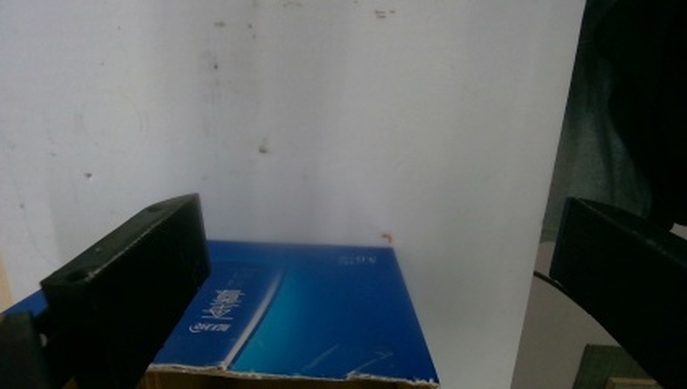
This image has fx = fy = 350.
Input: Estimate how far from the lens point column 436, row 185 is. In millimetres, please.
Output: Its depth is about 315 millimetres.
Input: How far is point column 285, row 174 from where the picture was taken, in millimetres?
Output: The depth is 309 millimetres.
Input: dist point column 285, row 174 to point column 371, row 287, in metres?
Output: It comes to 0.123 metres.
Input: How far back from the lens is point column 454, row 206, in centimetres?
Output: Somewhere near 32.0 centimetres.
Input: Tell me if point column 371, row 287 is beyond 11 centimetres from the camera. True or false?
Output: true
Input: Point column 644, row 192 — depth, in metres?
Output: Depth: 0.405 metres.
